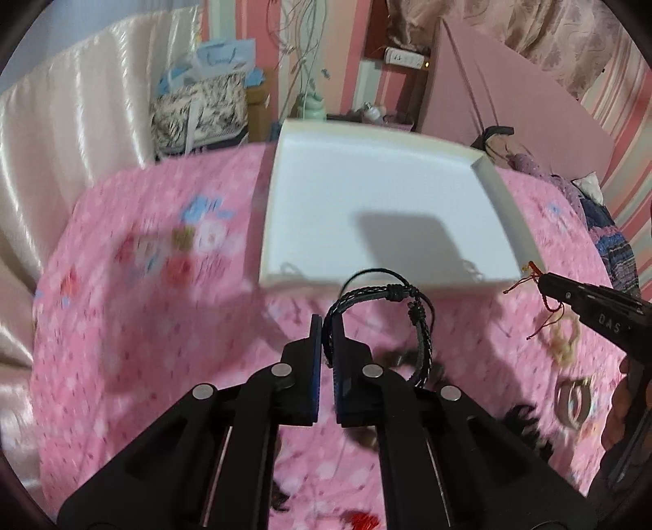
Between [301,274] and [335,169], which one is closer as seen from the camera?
[301,274]

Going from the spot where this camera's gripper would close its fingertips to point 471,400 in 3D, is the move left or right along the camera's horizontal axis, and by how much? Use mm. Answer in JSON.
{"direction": "right", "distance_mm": 45}

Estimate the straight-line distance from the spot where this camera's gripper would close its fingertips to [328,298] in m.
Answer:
0.084

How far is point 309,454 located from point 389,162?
0.349 meters

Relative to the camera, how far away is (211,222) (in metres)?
0.235

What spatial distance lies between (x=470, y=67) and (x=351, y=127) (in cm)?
76.9

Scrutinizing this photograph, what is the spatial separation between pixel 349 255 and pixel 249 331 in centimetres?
11.6

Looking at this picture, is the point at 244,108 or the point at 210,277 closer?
the point at 210,277

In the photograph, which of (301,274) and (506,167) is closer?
(301,274)

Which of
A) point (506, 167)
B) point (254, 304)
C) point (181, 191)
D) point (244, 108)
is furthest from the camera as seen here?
point (506, 167)

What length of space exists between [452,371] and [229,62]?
0.917m

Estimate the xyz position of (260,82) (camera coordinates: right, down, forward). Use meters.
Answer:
(-0.181, -0.494, 0.557)

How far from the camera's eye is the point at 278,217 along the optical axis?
0.255 m

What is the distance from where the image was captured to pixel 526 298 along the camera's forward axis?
0.238 meters

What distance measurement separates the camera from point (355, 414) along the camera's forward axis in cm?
6.5

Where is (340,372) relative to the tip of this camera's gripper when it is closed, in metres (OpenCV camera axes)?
(0.005, 0.003, -0.051)

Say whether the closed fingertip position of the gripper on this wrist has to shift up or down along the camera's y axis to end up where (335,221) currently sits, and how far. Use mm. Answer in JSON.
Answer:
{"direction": "up", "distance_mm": 75}

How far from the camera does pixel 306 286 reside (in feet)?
0.639

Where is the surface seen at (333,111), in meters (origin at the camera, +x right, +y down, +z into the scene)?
(0.030, -0.586, 0.870)

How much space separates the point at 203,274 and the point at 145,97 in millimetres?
351

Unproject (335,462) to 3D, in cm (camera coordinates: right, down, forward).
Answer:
(0.8, 15.3, 14.5)

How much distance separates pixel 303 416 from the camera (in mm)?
64

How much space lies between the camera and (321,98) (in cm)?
76.0

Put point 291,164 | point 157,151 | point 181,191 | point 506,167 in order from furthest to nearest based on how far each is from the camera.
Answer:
point 506,167, point 157,151, point 291,164, point 181,191

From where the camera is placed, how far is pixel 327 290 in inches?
7.91

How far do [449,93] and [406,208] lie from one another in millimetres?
762

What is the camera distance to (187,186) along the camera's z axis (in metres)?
0.264
